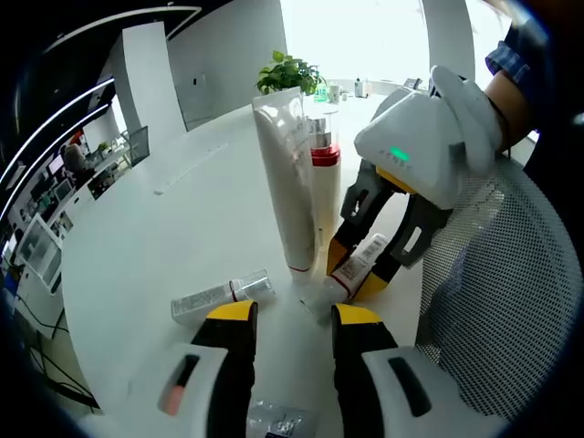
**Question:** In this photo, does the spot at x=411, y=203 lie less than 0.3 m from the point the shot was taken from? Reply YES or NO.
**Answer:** YES.

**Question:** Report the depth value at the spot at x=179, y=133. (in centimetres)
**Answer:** 242.0

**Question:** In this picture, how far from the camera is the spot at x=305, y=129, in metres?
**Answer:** 0.124

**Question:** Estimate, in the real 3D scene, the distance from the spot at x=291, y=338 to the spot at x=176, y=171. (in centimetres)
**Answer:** 57.9

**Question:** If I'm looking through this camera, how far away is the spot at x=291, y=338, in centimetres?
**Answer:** 16.4

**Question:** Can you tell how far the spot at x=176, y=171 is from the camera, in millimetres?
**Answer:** 514

